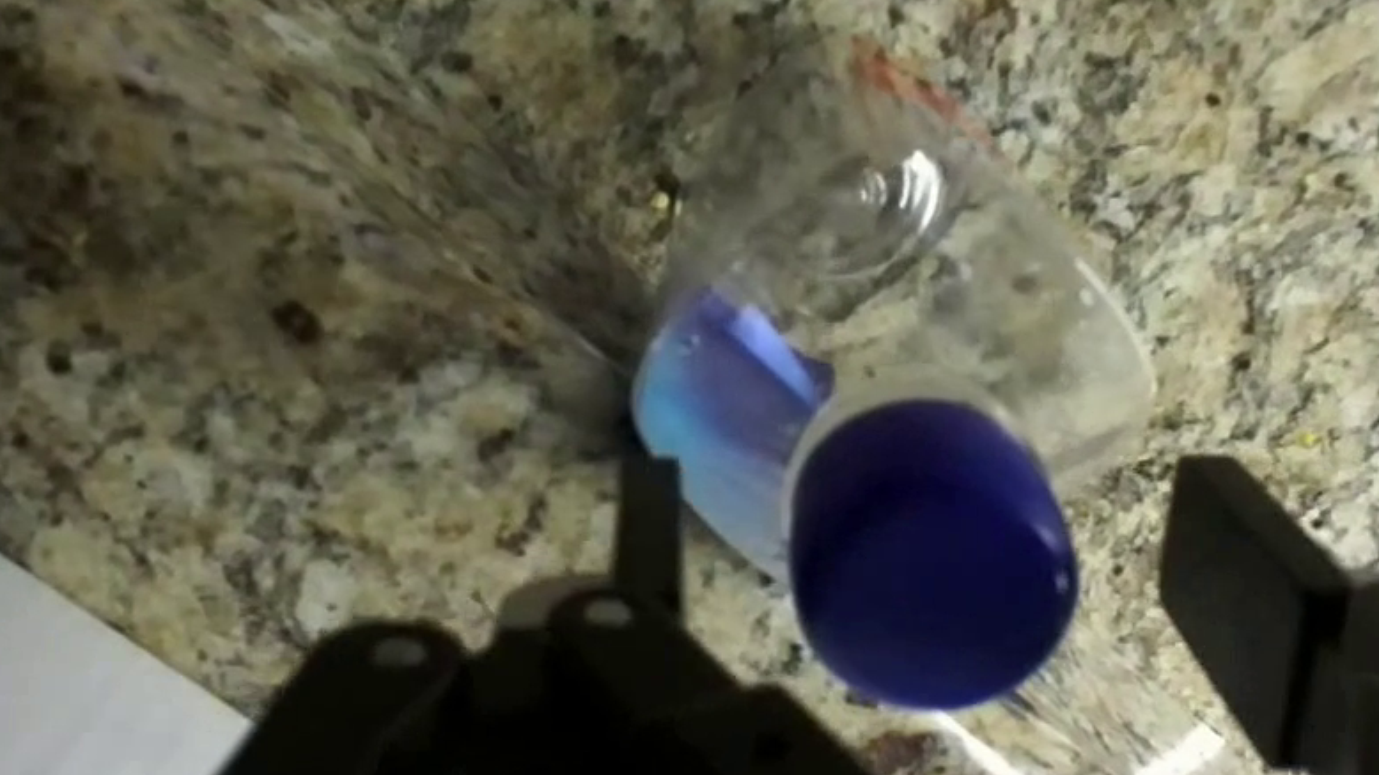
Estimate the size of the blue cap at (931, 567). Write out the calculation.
Physical size ≈ 3.4 cm
Edges: (878, 407), (977, 703)
Apparent size = sqrt((977 - 878)^2 + (703 - 407)^2) = 312 px
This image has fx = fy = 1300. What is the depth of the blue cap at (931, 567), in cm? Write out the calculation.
Distance from the camera = focal length * physical size / apparent size = 1300 * 3.4 / 312 = 14.2 cm
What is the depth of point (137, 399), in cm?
20.0
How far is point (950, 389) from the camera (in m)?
0.153
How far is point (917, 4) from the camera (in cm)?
28.2
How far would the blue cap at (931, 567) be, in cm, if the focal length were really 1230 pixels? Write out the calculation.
Distance from the camera = focal length * physical size / apparent size = 1230 * 3.4 / 312 = 13.4 cm
